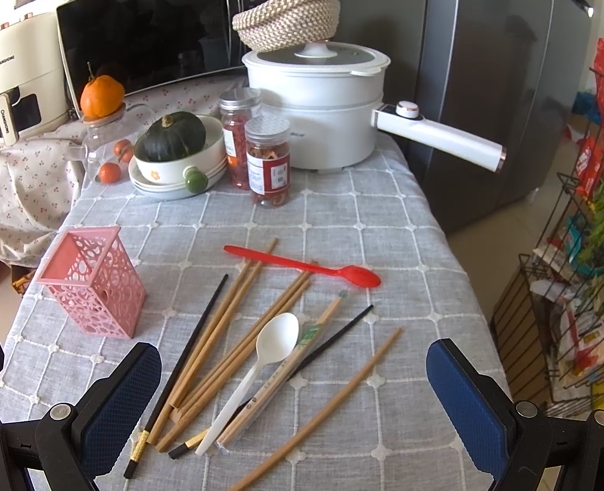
Comparing the green squash at [176, 140] with the spot at [416, 293], the nearer to the camera is the spot at [416, 293].
The depth of the white spoon at [261, 362] is 274 mm.
The distance from the camera to the red spoon at [308, 266] is 356 mm.
From the viewpoint of this photo, the white pot at [316, 106] is 409 mm away.
The actual distance between the red spoon at [308, 266] and the green squash at [176, 140] is close to 264 mm.
The spot at [156, 320] is at a depth of 309 mm.
